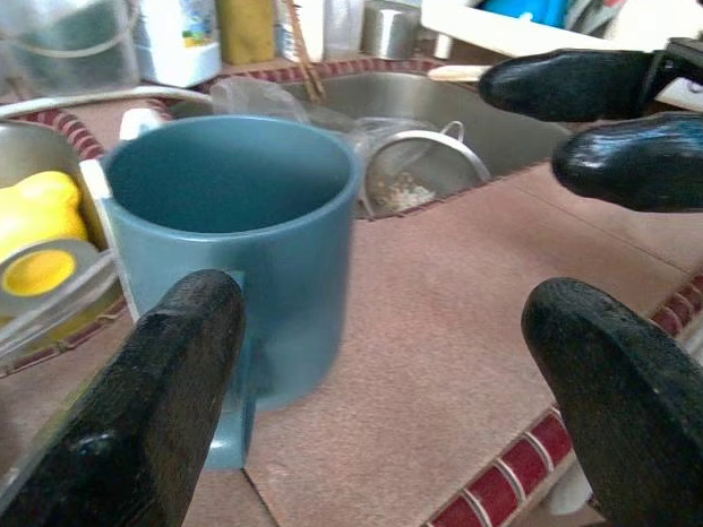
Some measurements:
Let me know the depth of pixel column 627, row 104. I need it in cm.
20.2 centimeters.
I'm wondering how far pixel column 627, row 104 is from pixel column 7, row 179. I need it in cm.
~49.0 centimeters
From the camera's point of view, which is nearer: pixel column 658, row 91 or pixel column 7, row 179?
Closer: pixel column 658, row 91
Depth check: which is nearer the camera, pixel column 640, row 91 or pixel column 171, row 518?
Going with pixel column 171, row 518.
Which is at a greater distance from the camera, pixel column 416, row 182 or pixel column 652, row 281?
It would be pixel column 416, row 182.
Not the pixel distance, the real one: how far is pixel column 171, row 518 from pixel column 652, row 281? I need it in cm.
Somewhere around 30.5 centimeters.
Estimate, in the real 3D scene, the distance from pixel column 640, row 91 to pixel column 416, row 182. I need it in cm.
They're about 44.0 centimeters apart.
